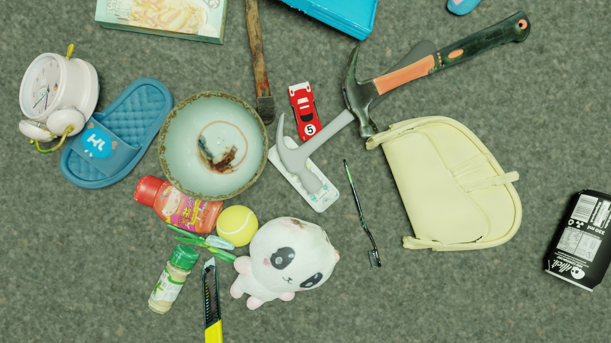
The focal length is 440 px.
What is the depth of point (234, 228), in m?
0.657
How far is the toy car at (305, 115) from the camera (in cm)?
70.5
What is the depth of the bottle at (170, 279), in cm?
70.4
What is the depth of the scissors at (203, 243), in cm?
68.3
